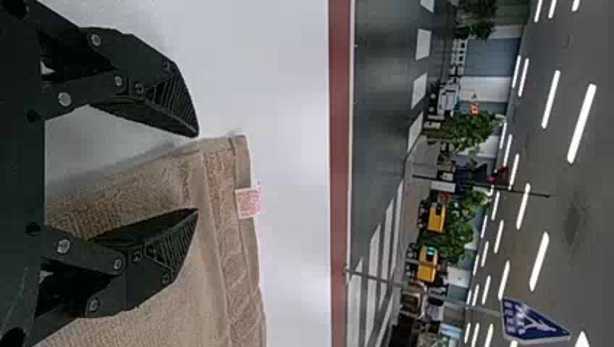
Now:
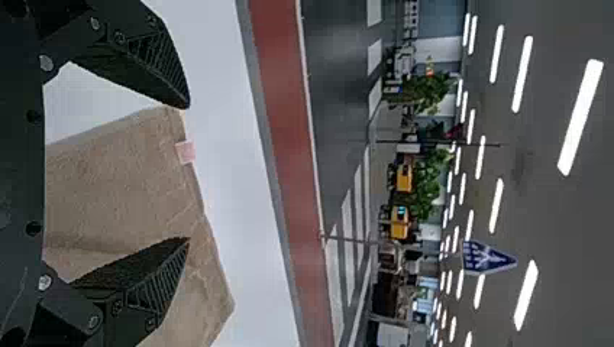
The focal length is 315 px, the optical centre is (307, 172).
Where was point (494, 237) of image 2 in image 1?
[534, 296]
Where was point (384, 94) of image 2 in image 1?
[424, 129]
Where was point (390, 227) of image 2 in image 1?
[417, 268]
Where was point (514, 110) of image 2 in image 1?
[570, 160]
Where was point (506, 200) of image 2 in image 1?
[550, 256]
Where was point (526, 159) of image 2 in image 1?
[580, 216]
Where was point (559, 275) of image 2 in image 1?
out of view
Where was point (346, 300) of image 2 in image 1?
[364, 338]
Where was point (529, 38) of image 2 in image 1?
[592, 86]
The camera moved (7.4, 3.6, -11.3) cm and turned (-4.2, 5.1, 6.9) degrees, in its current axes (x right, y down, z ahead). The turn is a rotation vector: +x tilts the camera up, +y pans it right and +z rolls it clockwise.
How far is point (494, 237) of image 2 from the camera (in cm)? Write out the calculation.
In image 1: (534, 296)
Lens distortion: small
Corrected for the turn = (534, 296) rotated by (4.2, -5.1, -6.9) degrees = (500, 240)
Disparity in x = 500 - 494 = 6 px, too small to triangulate
Depth by eye ≈ 653.4 cm
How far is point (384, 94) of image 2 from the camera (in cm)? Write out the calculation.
In image 1: (424, 129)
Lens distortion: small
Corrected for the turn = (424, 129) rotated by (4.2, -5.1, -6.9) degrees = (387, 95)
Disparity in x = 387 - 384 = 3 px, too small to triangulate
Depth by eye ≈ 857.2 cm
